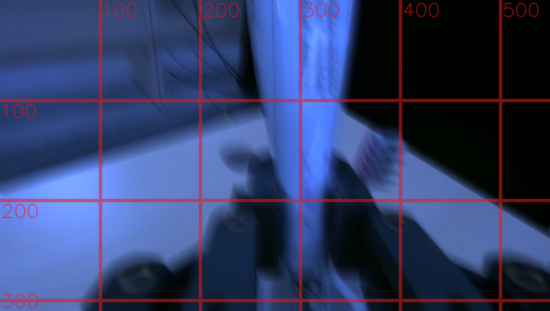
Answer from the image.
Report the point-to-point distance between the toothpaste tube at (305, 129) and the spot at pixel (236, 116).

Close to 5.2 feet.

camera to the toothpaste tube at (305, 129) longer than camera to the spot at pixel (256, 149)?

no

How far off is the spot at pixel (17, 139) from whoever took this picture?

It's 4.0 feet away.

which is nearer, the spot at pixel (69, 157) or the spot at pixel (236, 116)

The closer one is the spot at pixel (69, 157).

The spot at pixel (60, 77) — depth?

It's 5.5 feet away.

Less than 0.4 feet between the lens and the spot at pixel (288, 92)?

yes

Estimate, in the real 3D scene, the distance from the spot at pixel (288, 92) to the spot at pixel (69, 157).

About 4.7 feet, straight-line.

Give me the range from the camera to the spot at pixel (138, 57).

It's roughly 5.2 feet from the lens.

